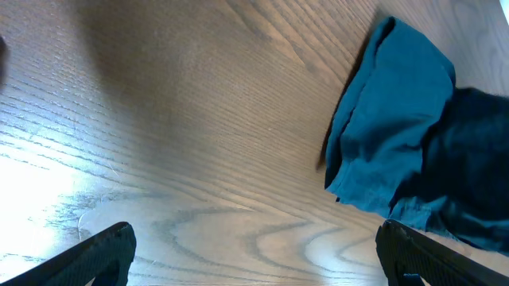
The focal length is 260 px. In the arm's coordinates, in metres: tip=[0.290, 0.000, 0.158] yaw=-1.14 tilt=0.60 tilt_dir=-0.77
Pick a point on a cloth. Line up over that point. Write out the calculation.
Cloth: pixel (406, 182)
Spot straight below the gripper: (155, 139)
Gap right in the picture ≈ 0.389 m
Gap up in the picture ≈ -0.115 m
Picture right, in the arm's axes = (cos(yaw), sin(yaw)) = (cos(-1.14), sin(-1.14)) = (0.418, -0.909)
Picture up, in the arm's axes = (-sin(yaw), cos(yaw)) = (0.909, 0.418)
Move = gap right × picture right + gap up × picture up = 0.389 × (0.418, -0.909) + (-0.115) × (0.909, 0.418) = (0.058, -0.402) m
Goal = tip + move = (0.290, 0.000) + (0.058, -0.402) = (0.348, -0.402) m
Length of the move = √(0.058² + (-0.402)²) = 0.406 m
Already lined up (within 0.02 m)? 0.406 ≥ 0.02, so no
